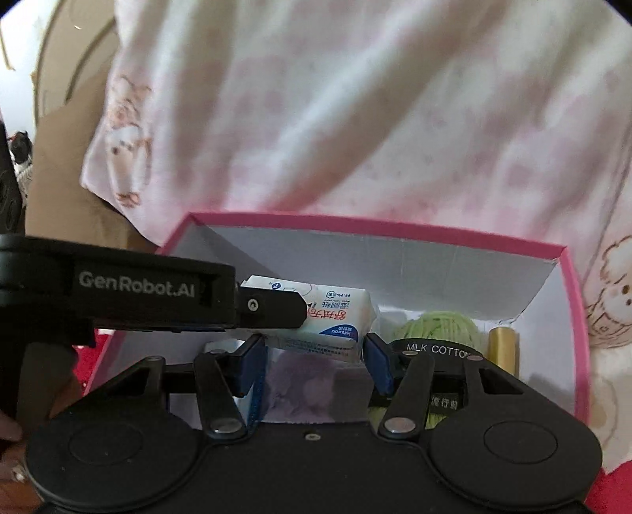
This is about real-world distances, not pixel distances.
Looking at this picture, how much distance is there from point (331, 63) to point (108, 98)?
9.37 inches

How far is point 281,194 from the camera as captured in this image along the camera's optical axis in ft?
0.702

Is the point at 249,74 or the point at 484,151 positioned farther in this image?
the point at 249,74

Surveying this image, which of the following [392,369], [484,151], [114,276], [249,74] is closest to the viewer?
[114,276]

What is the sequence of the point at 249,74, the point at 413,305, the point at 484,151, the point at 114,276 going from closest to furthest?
1. the point at 114,276
2. the point at 484,151
3. the point at 249,74
4. the point at 413,305

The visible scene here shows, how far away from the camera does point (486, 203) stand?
0.536ft

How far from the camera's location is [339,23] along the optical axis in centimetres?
13.3

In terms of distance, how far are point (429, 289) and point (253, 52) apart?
21.3cm

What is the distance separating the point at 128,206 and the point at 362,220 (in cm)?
25.1

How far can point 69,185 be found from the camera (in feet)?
1.067

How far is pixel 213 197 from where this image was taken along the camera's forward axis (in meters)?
0.237

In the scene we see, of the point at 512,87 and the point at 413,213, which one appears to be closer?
the point at 512,87

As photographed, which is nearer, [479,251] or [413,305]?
[479,251]

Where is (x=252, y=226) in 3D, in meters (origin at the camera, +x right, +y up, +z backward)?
(-0.043, 0.036, -0.213)

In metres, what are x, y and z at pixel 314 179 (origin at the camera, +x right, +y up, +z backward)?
(0.003, 0.068, -0.202)

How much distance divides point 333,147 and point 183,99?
0.416ft

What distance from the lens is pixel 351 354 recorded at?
0.130m

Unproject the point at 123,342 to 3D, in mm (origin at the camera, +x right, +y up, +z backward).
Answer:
(-136, -49, -178)

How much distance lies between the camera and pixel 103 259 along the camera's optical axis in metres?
0.064

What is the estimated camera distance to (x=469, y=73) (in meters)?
0.123

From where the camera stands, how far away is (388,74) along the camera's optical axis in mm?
140

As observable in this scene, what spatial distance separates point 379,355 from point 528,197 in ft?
0.462

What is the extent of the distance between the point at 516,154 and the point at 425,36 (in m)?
0.089
